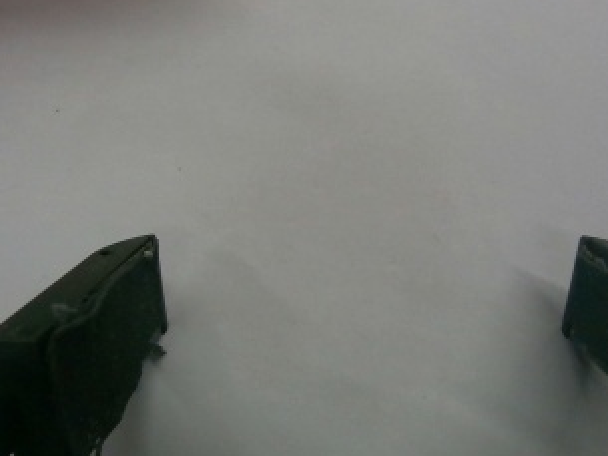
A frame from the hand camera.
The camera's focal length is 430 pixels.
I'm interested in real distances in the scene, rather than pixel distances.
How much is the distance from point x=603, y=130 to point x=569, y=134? 1 cm
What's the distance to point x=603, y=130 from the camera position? 13 cm
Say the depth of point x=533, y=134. 13 cm
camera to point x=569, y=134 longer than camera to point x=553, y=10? No
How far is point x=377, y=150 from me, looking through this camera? 13 cm
